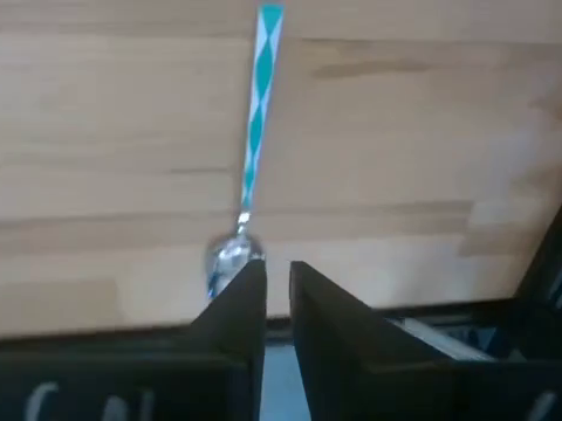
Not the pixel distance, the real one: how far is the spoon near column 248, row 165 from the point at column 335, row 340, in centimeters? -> 15.1 centimetres
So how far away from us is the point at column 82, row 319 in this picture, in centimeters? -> 24.0 centimetres
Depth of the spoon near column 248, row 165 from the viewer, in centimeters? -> 21.3 centimetres
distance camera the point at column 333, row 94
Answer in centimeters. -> 20.6 centimetres
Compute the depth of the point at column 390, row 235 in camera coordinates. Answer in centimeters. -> 26.8 centimetres
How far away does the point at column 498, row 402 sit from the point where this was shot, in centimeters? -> 3.8 centimetres
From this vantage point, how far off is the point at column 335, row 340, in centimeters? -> 7.4 centimetres
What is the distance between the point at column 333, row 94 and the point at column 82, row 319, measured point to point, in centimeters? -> 21.0 centimetres
